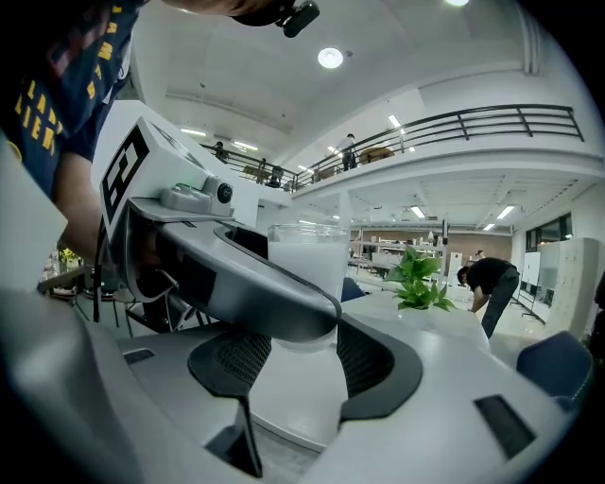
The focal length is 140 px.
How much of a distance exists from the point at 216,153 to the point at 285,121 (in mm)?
3170

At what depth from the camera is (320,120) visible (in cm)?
402.0

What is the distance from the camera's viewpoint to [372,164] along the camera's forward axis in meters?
2.533

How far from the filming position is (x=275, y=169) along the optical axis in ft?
16.258

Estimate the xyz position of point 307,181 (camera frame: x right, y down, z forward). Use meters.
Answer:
(0.184, -2.450, 5.323)

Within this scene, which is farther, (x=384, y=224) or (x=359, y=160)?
(x=359, y=160)

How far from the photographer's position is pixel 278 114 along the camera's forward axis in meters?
4.466

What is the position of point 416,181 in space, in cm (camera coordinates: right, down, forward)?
(208.3, -114.9, 209.2)

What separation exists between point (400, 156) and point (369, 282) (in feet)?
8.634

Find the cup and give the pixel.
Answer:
(307, 250)

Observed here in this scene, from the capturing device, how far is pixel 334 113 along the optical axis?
353.0 centimetres

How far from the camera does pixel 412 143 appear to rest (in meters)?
2.146

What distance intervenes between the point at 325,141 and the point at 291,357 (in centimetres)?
697.2

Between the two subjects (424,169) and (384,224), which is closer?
(424,169)

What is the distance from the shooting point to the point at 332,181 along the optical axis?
3.456 metres

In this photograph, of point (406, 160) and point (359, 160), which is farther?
point (359, 160)

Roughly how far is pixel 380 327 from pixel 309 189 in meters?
4.290

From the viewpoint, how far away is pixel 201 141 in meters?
5.177
